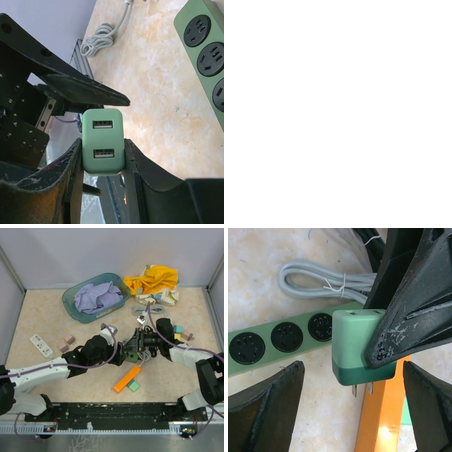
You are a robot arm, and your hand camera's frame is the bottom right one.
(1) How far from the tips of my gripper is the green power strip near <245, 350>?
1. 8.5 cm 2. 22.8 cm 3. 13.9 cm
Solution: 3
